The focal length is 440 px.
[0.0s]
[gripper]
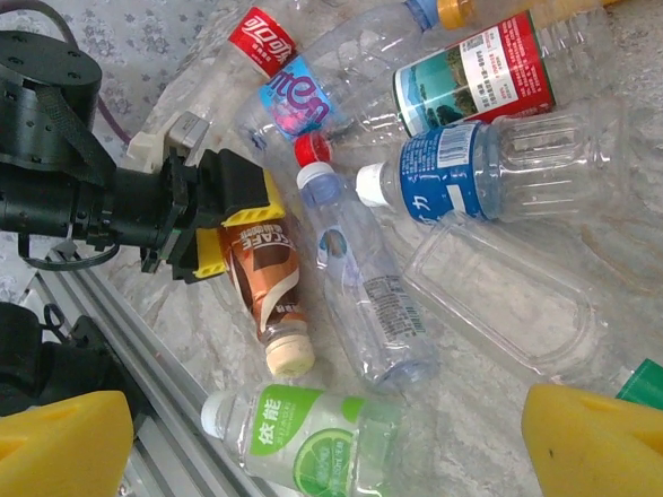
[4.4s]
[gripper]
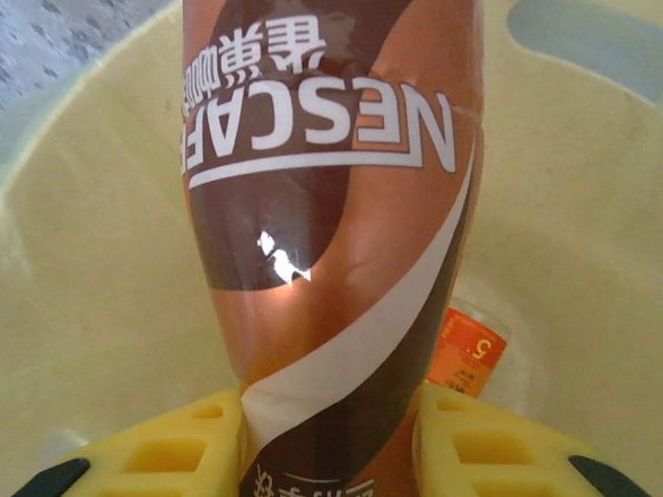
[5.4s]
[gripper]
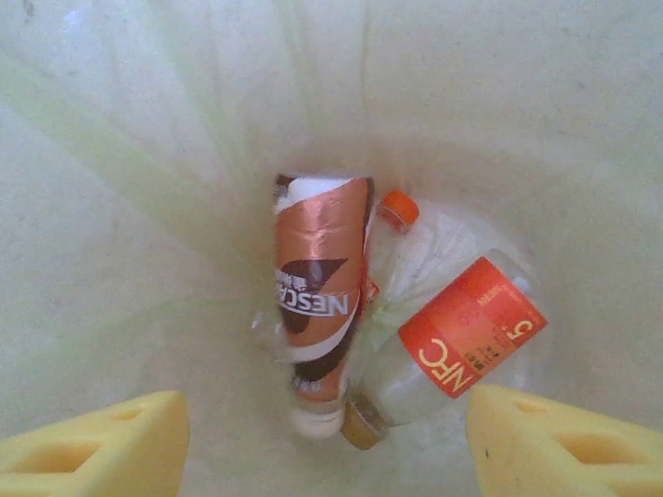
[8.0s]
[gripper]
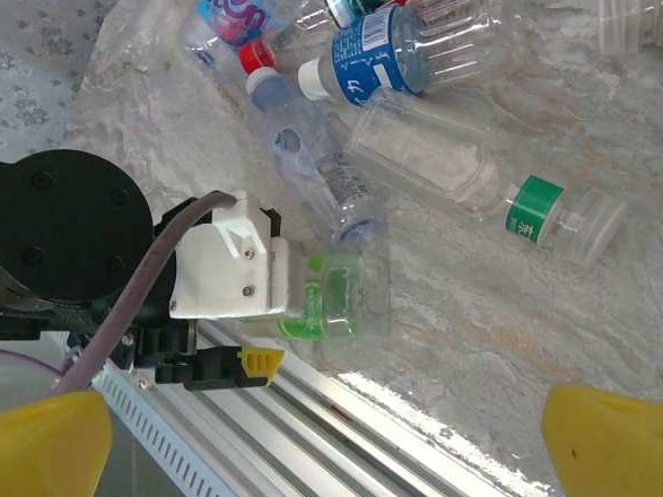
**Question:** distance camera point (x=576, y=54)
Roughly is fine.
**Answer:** Point (x=576, y=54) lies at roughly 0.28m from the camera.

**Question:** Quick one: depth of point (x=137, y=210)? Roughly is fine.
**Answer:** In camera coordinates, point (x=137, y=210) has a depth of 0.18m.

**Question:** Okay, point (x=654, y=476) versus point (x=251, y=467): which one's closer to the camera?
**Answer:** In the comparison between point (x=654, y=476) and point (x=251, y=467), the closer to the camera is point (x=654, y=476).

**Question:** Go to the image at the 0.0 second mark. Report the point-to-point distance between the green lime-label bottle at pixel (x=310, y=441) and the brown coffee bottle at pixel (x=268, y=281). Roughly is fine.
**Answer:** The straight-line distance between the green lime-label bottle at pixel (x=310, y=441) and the brown coffee bottle at pixel (x=268, y=281) is 0.12m.

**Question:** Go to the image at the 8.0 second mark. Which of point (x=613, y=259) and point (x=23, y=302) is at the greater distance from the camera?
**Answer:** As for point (x=613, y=259) and point (x=23, y=302), the farther away is point (x=613, y=259).

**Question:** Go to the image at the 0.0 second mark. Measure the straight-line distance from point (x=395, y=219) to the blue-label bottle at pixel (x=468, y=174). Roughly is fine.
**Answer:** The real-world distance between point (x=395, y=219) and the blue-label bottle at pixel (x=468, y=174) is approximately 0.10m.

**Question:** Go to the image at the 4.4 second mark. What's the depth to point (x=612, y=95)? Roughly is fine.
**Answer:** Point (x=612, y=95) lies at roughly 0.18m from the camera.

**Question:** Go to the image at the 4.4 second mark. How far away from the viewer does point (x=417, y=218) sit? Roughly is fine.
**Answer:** Point (x=417, y=218) lies at roughly 0.06m from the camera.

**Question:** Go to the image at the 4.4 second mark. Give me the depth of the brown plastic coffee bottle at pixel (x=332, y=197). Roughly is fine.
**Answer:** Judging by eye, the brown plastic coffee bottle at pixel (x=332, y=197) is 0.06m from the camera.

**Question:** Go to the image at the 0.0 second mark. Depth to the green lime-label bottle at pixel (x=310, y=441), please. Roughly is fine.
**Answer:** Seen from the camera, the green lime-label bottle at pixel (x=310, y=441) lies at a depth of 0.25m.

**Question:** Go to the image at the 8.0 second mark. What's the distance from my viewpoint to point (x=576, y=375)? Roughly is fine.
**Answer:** Seen from the camera, point (x=576, y=375) lies at a depth of 0.25m.

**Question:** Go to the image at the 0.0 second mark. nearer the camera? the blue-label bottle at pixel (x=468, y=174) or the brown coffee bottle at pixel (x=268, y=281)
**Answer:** Between the blue-label bottle at pixel (x=468, y=174) and the brown coffee bottle at pixel (x=268, y=281), the lens is nearest to the blue-label bottle.

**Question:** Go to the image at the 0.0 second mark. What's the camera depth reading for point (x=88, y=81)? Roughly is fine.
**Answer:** The distance between the camera and point (x=88, y=81) comes out to 0.24m.

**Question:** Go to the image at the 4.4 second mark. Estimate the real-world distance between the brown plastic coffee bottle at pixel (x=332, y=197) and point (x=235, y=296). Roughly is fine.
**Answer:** The brown plastic coffee bottle at pixel (x=332, y=197) and point (x=235, y=296) are 0.02m apart.

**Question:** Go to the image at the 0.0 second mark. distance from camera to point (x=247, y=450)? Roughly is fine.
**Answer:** Seen from the camera, point (x=247, y=450) lies at a depth of 0.27m.

